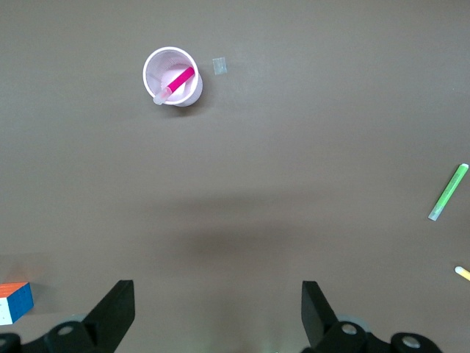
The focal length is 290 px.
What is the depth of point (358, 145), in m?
0.579
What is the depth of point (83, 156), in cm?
57.4
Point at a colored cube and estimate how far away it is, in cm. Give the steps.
Pixel: (15, 294)
Endpoints: (16, 283), (16, 320)
Span in the image = 320 - 283 = 37 px
Physical span: about 7.4 cm
Depth = focal length * physical span / span in the image = 290 * 7.4 / 37 = 58.0 cm
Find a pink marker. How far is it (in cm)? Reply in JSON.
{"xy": [158, 99], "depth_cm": 45.3}
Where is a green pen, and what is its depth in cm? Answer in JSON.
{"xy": [441, 205], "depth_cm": 60.1}
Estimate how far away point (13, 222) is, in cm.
59.8
